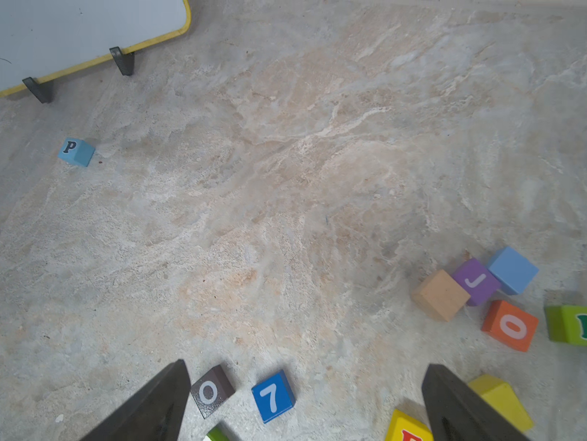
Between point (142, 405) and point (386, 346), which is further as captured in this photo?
point (386, 346)

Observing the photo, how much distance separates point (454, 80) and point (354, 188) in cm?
17.7

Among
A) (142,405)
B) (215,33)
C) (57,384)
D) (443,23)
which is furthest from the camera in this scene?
(215,33)

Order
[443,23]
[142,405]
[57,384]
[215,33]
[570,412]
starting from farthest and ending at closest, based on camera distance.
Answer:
[215,33]
[443,23]
[57,384]
[570,412]
[142,405]

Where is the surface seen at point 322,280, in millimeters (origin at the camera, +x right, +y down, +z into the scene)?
(31, 59, 256)

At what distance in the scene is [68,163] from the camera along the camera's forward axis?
37.5 cm

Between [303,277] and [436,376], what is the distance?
181 mm

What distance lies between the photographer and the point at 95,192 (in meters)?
0.35

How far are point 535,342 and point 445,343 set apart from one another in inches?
2.95

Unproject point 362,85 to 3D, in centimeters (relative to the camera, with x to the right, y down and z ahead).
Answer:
(8.9, -16.0, 32.1)

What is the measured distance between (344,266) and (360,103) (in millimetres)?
192

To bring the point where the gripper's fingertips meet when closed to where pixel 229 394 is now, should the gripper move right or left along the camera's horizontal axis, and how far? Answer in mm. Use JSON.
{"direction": "left", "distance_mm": 65}

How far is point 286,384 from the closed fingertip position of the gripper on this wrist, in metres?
0.16

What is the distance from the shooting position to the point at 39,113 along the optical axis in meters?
0.42

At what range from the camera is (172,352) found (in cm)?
26.2

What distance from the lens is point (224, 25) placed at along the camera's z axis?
1.312ft

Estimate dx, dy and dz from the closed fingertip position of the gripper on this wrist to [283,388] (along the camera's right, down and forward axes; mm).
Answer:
(-13, 87, 126)

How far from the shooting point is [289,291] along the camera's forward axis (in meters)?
0.26

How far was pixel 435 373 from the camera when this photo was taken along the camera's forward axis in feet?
0.28

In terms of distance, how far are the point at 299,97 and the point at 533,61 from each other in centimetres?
27.8

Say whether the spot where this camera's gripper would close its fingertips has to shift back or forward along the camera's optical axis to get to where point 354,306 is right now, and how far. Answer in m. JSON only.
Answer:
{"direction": "forward", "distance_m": 0.149}

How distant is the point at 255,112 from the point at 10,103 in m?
0.43

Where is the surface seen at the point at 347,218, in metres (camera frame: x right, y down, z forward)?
(0.060, -0.001, 0.271)

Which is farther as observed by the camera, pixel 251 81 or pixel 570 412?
pixel 251 81

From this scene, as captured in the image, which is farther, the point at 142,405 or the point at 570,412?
the point at 570,412

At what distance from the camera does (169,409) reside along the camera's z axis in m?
0.08

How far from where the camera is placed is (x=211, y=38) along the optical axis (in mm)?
396
